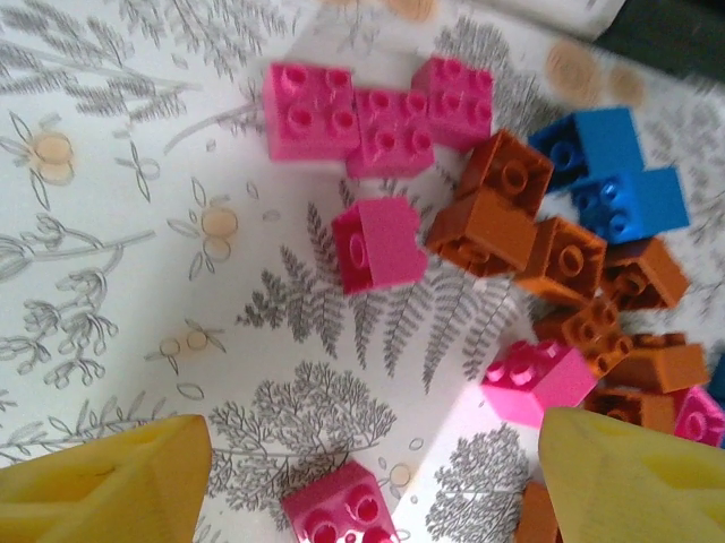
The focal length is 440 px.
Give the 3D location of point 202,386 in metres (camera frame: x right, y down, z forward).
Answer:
(-0.057, 0.040, 0.154)

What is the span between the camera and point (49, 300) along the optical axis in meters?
0.14

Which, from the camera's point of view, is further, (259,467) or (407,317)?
(407,317)

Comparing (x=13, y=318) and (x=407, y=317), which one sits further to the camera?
(x=407, y=317)

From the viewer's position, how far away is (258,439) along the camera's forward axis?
158 mm

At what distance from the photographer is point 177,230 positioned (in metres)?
0.16

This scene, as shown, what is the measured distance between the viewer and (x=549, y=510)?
0.18 meters

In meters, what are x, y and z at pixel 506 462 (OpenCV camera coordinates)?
(0.063, 0.085, 0.196)

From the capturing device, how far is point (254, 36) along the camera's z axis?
0.18 m

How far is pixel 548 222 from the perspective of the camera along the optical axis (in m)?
0.20

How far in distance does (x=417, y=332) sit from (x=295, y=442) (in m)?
0.07

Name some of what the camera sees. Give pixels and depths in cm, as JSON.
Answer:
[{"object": "pink lego", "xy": [340, 509], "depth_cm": 14.8}]

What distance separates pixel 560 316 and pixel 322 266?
11.4cm

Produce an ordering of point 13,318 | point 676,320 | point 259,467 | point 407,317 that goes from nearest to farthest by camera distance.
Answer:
point 13,318 < point 259,467 < point 407,317 < point 676,320

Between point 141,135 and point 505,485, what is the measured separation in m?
0.21

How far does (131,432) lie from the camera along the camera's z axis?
82 mm

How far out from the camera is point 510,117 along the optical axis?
0.22m

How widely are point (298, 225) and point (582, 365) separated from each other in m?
0.13
